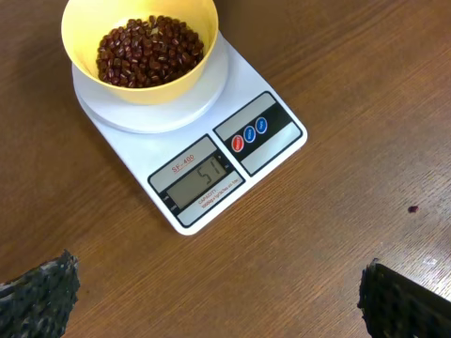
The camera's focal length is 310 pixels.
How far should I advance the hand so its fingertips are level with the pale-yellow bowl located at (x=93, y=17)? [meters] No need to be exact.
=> about 0.21 m
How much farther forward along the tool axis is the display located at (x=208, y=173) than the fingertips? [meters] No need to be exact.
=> about 0.17 m
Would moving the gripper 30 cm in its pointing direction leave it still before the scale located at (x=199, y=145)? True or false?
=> false
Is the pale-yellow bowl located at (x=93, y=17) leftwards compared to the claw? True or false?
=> true
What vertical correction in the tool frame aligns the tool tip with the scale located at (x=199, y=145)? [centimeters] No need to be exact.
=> 3 cm down
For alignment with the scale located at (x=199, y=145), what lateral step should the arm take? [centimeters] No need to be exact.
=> 2 cm left
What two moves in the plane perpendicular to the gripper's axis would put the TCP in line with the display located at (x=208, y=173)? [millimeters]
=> 14 mm left and 50 mm down
